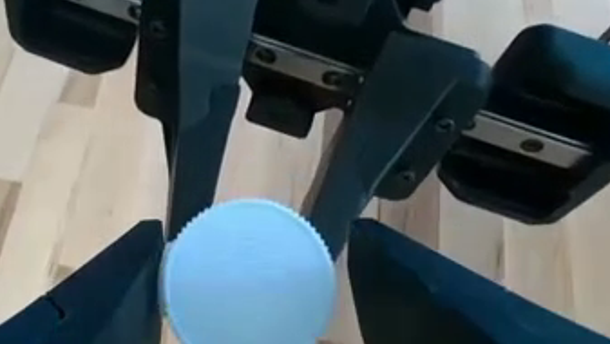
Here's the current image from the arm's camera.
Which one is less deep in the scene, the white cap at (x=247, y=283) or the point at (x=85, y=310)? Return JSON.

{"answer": "point at (x=85, y=310)"}

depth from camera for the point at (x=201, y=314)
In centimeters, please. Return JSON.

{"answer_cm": 9.2}

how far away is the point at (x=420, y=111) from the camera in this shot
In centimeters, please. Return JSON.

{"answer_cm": 15.0}

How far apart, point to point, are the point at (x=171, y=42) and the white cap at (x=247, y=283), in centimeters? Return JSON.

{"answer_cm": 7.4}

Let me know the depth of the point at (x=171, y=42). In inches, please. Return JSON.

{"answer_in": 5.6}

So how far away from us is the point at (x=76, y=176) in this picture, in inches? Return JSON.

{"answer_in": 16.6}

